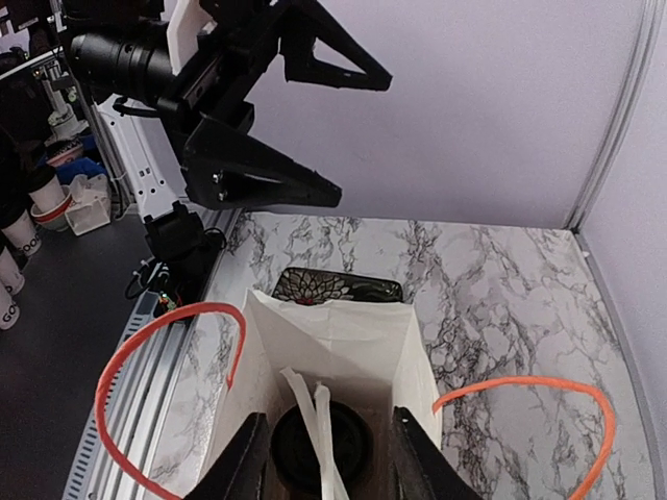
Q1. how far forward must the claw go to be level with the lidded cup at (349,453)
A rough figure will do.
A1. Around 10 cm.

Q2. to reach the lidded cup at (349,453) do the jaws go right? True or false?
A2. True.

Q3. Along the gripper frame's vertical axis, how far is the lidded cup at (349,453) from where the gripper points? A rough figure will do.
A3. 19 cm down.

